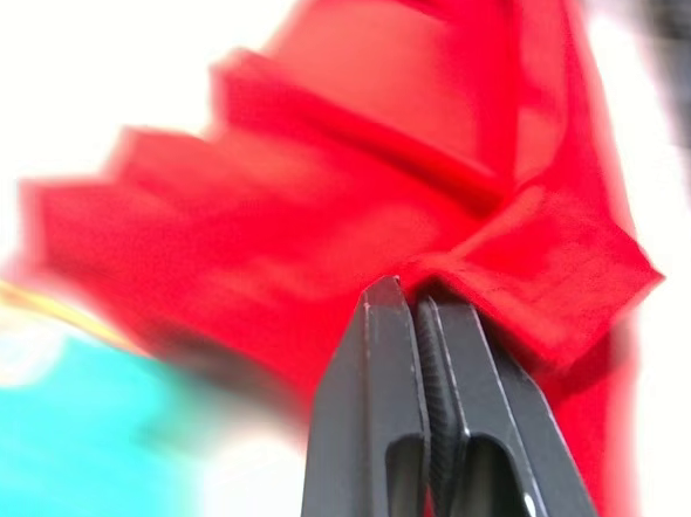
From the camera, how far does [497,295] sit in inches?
2.93

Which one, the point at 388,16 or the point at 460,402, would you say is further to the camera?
the point at 388,16

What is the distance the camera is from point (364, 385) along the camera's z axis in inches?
2.50

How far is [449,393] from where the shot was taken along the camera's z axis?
62 mm

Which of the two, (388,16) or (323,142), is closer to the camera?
(323,142)

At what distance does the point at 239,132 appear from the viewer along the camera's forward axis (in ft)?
0.694

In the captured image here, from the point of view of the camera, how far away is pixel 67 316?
0.470 feet

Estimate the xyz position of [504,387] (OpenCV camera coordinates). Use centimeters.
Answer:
(2.2, 1.8, 6.2)

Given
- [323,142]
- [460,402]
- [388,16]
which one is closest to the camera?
[460,402]

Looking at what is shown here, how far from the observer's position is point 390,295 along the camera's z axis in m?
0.074

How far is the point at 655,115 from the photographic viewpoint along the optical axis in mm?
278

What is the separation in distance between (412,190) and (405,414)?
14.8cm

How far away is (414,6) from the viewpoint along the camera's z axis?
13.05 inches

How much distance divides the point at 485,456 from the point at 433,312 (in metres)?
0.022

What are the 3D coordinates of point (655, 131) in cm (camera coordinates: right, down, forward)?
(18.6, -7.6, 26.8)

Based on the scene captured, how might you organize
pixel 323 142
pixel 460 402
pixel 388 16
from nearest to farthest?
1. pixel 460 402
2. pixel 323 142
3. pixel 388 16

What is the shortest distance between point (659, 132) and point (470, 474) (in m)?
0.290

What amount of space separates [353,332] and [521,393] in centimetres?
2.5

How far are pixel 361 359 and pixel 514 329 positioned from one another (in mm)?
25

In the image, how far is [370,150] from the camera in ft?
0.685

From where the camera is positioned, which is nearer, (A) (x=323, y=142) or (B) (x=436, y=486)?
(B) (x=436, y=486)

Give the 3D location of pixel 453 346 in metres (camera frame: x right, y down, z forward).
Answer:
(0.016, 0.013, 0.066)
